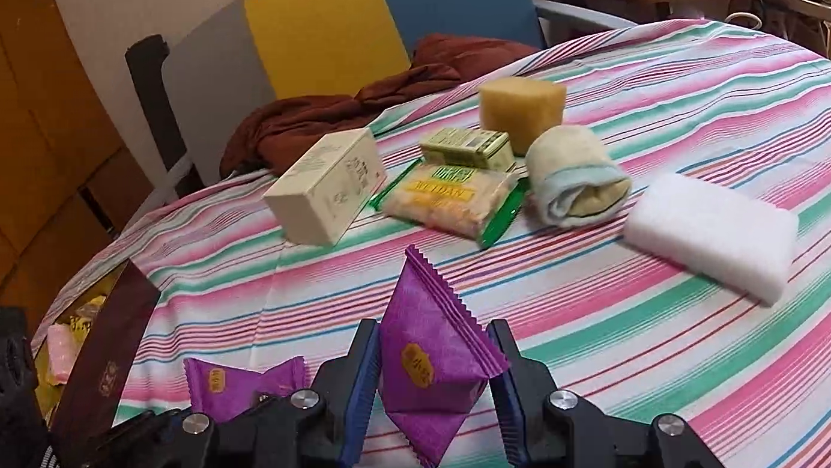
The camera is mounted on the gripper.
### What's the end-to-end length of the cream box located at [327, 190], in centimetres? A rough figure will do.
11 centimetres

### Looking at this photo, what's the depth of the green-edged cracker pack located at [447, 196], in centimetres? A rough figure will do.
25 centimetres

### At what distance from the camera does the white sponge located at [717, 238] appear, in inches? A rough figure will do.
6 inches

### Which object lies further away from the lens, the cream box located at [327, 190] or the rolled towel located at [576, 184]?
the cream box

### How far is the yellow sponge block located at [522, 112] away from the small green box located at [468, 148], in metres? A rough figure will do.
0.05 metres

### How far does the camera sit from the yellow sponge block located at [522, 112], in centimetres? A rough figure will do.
26 centimetres

